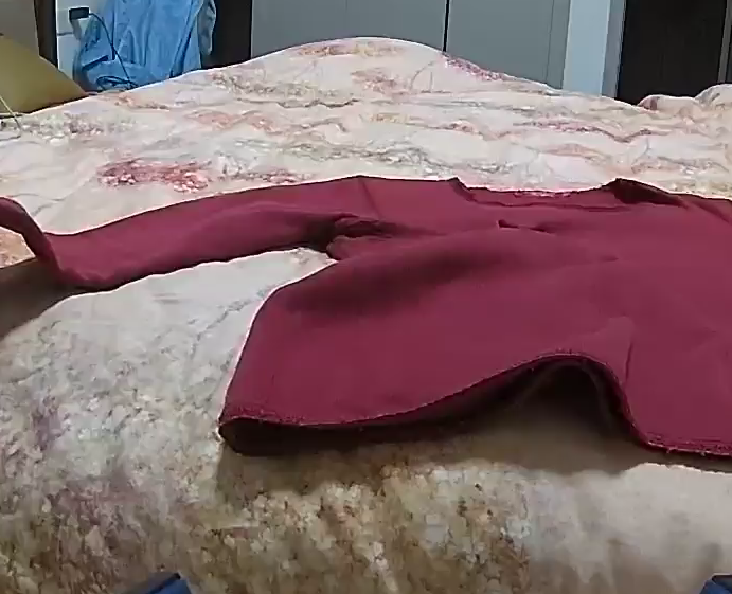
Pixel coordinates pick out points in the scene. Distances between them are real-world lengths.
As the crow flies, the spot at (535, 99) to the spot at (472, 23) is 1558 mm.
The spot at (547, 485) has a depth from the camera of 298 mm.
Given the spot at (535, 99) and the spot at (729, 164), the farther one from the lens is the spot at (535, 99).
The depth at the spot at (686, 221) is 670 mm.
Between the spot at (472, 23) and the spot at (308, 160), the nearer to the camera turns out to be the spot at (308, 160).
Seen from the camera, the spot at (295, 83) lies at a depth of 1737 mm.
